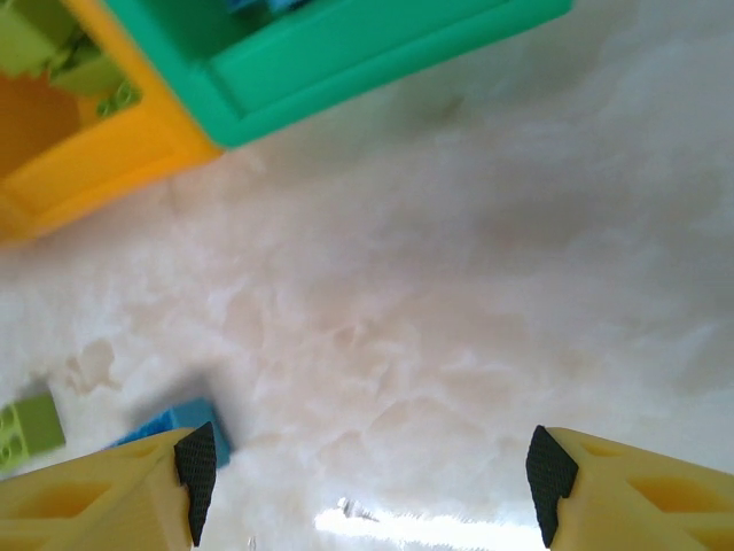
alignment move for the orange bin at pixel (x=70, y=160)?
1: 12 centimeters left, then 4 centimeters down 2: 12 centimeters right, then 4 centimeters up 3: 12 centimeters right, then 4 centimeters down 4: 12 centimeters left, then 4 centimeters up
4

alignment move for the green plastic bin at pixel (x=250, y=71)?
1: 4 centimeters right, then 7 centimeters up 2: 4 centimeters left, then 7 centimeters down 3: 4 centimeters left, then 7 centimeters up 4: 4 centimeters right, then 7 centimeters down
3

Is the blue lego at pixel (x=192, y=413) left or right of the robot hand?
1: right 2: left
2

how far forward must the claw go to be level with the green plastic bin at pixel (x=250, y=71)
1: 15 centimeters 2: 9 centimeters
2

